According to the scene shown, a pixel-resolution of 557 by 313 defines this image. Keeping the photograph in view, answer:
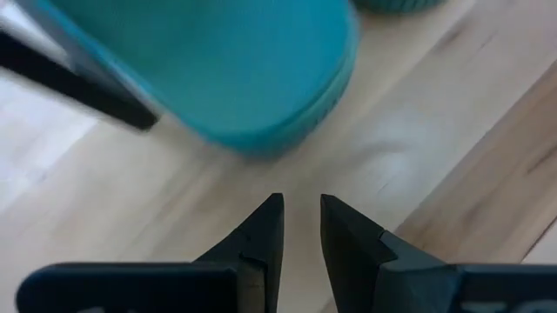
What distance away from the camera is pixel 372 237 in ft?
0.23

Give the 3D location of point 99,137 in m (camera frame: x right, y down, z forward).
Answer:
(-0.092, -0.011, 0.142)

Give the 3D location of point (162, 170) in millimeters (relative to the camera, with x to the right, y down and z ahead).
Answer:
(-57, 6, 136)

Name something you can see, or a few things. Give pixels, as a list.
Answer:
- green slide (226, 69)

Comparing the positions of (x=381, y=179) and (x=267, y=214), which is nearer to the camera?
(x=267, y=214)

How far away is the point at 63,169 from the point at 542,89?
0.23 m

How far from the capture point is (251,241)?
0.07 m

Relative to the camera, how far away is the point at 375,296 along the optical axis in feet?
0.20

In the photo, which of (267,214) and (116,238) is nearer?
(267,214)

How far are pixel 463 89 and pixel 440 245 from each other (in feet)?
0.24

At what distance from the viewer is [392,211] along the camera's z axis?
0.12 m

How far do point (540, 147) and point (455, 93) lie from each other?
0.139 ft

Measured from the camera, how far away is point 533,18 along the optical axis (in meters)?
0.13

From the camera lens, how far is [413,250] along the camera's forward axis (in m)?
0.06

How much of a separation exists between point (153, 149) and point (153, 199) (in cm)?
2.5

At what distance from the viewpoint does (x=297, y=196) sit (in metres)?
0.13

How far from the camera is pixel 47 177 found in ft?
0.46
